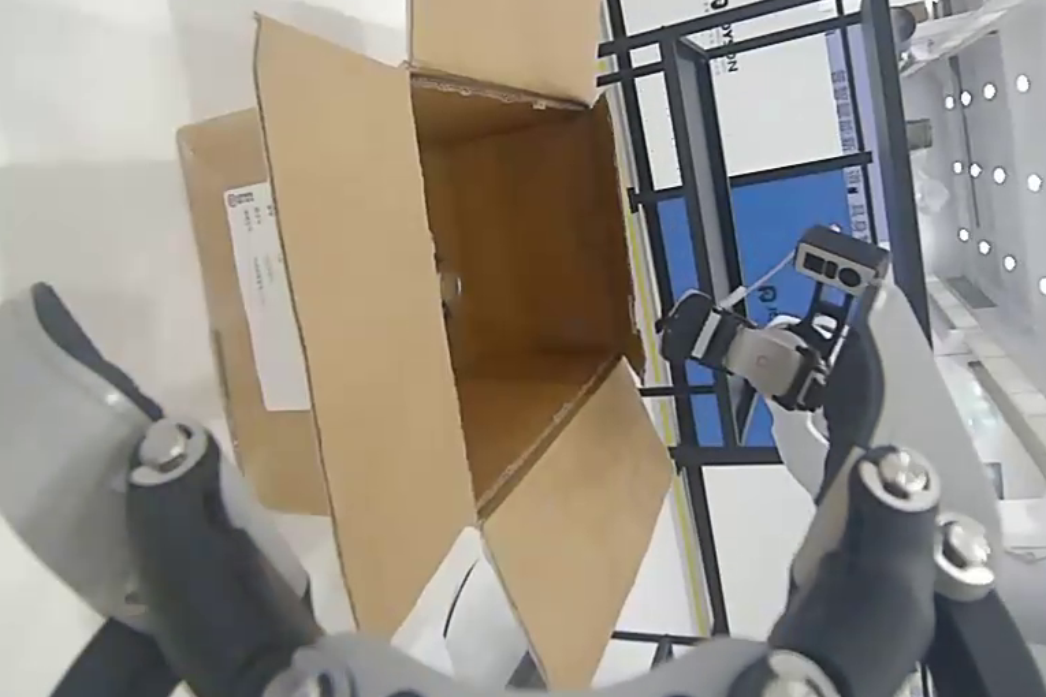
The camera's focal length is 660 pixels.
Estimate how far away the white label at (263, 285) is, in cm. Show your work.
Physical size ≈ 12.8 cm
Opposite edges: (245, 187), (288, 411)
Size in pixels = √((288 - 245)² + (411 - 187)²) = 228 px
Depth = focal length × physical size / size in pixels = 660 × 12.8 / 228 = 37.1 cm
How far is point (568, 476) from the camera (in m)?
0.431
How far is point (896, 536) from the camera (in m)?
0.076
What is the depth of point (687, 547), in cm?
345.1
